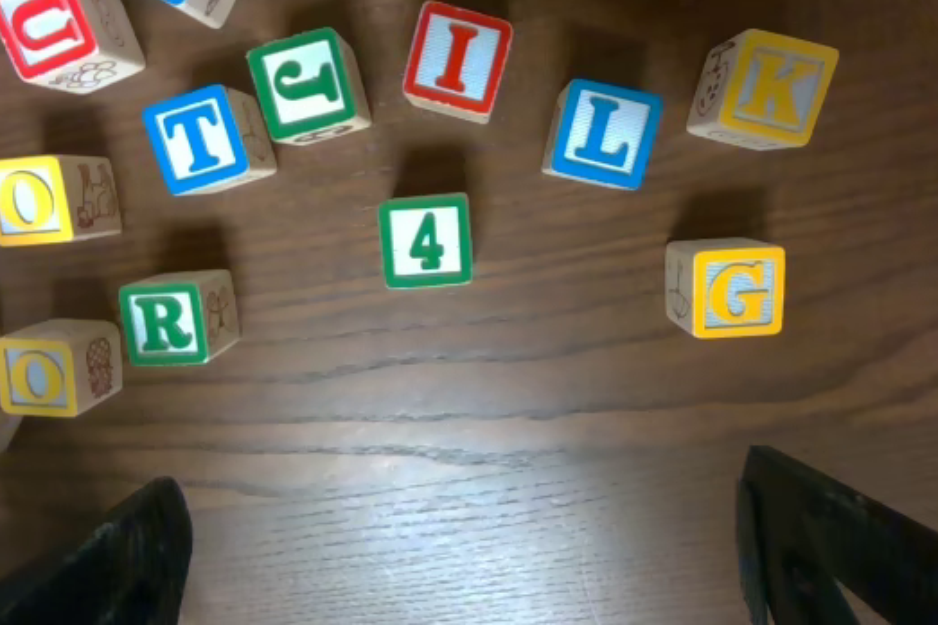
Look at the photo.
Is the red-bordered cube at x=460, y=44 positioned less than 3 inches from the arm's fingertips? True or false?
False.
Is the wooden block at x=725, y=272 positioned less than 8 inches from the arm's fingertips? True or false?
True.
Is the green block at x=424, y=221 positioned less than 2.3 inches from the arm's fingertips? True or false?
False.
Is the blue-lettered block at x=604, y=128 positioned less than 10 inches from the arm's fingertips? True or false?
True.
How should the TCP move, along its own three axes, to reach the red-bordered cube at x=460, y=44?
0.2 inches right; 2.7 inches up; 5.1 inches forward.
